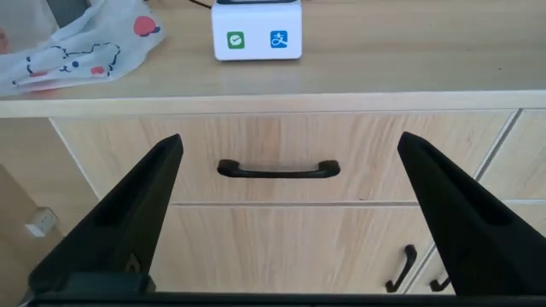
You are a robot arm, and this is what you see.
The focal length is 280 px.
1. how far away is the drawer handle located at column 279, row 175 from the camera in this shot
The depth of the drawer handle located at column 279, row 175 is 30.0 centimetres.
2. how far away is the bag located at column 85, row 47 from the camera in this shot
The depth of the bag located at column 85, row 47 is 27.2 centimetres.
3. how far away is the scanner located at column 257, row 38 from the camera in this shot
The depth of the scanner located at column 257, row 38 is 29.7 centimetres.
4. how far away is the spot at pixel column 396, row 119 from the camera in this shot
The depth of the spot at pixel column 396, row 119 is 27.7 centimetres.
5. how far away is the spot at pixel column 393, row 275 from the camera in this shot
The depth of the spot at pixel column 393, row 275 is 49.2 centimetres.
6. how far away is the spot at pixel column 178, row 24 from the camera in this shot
The depth of the spot at pixel column 178, row 24 is 43.2 centimetres.
